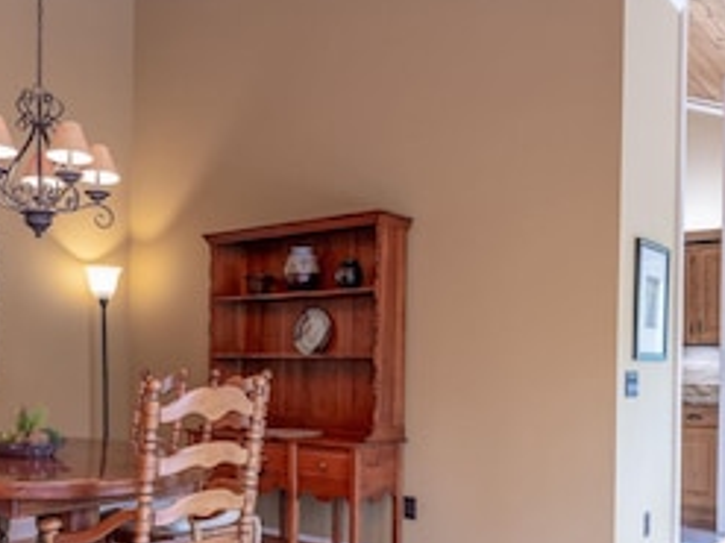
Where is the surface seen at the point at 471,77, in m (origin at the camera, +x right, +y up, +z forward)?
(0.50, 0.88, 4.27)

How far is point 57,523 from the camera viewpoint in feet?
8.95

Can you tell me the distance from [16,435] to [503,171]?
7.80 feet

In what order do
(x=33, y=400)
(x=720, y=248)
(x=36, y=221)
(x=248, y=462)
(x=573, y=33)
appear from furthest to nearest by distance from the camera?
(x=720, y=248) > (x=33, y=400) > (x=573, y=33) > (x=36, y=221) > (x=248, y=462)

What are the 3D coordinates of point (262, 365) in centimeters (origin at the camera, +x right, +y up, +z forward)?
(-55, -53, 483)

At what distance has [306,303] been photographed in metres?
4.70

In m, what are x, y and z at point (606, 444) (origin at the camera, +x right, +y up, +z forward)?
(1.02, -0.74, 3.71)

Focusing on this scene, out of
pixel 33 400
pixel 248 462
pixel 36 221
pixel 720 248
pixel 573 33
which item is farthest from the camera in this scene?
pixel 720 248

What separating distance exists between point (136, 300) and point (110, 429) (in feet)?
2.69

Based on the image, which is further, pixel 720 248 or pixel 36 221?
pixel 720 248

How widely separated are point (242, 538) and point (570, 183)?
2162 millimetres

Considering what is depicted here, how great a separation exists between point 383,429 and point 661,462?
1346mm

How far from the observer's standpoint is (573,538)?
375cm

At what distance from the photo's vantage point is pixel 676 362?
4.47 m

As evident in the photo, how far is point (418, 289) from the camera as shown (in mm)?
4297

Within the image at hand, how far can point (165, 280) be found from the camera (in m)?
5.40

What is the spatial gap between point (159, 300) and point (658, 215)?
2.89 meters

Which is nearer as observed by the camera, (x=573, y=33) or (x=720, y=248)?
(x=573, y=33)

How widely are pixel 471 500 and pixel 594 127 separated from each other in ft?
5.70

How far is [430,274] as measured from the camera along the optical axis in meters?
4.27

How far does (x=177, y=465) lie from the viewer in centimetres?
238

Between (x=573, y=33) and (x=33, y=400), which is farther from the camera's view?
(x=33, y=400)

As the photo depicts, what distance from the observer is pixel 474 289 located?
414cm
